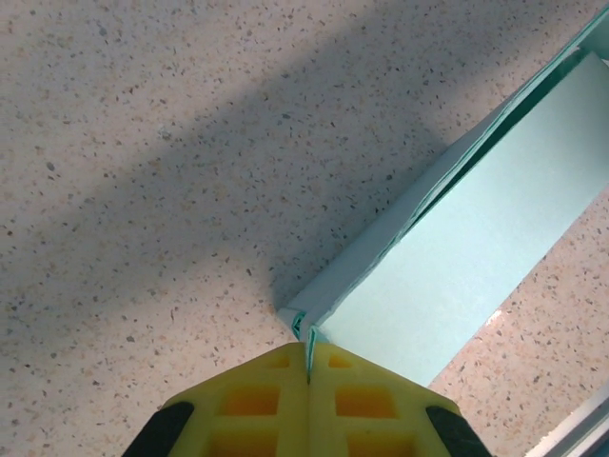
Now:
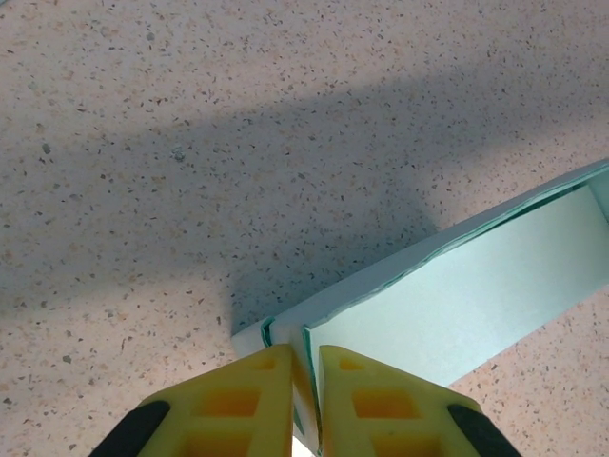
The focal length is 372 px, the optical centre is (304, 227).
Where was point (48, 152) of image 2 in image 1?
[53, 169]
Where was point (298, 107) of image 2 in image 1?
[262, 49]
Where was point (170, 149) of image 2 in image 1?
[156, 130]
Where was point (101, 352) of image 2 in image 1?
[156, 326]
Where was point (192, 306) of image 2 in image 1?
[221, 266]
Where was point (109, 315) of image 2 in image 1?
[153, 293]
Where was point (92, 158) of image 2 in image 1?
[91, 162]
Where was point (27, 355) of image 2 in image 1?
[97, 344]
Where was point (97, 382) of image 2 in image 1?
[161, 351]
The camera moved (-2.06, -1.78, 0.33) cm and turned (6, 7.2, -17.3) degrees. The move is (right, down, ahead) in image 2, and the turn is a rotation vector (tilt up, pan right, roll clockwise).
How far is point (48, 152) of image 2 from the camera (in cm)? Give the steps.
Match in image 1: (53, 169)
Lens distortion: small
Corrected for the turn = (53, 169) rotated by (-6, -7.2, 17.3) degrees = (12, 120)
Parallax in x = 12 - 48 = -36 px
Pixels from centre = 12 - 304 = -292 px
Depth = (focal length * move right - pixels from centre * move ahead) / parallax = (372 * (-2.06) - (-292) * 0.33) / (-36) = (-766.32 - (-96.36)) / (-36) = -669.96 / (-36) = 18.6 cm
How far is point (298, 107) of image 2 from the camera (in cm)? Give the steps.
Match in image 1: (262, 49)
Lens distortion: small
Corrected for the turn = (262, 49) rotated by (-6, -7.2, 17.3) degrees = (265, 81)
Parallax in x = 265 - 298 = -33 px
Pixels from centre = 265 - 304 = -39 px
Depth = (focal length * move right - pixels from centre * move ahead) / parallax = (372 * (-2.06) - (-39) * 0.33) / (-33) = (-766.32 - (-12.87)) / (-33) = -753.45 / (-33) = 22.8 cm
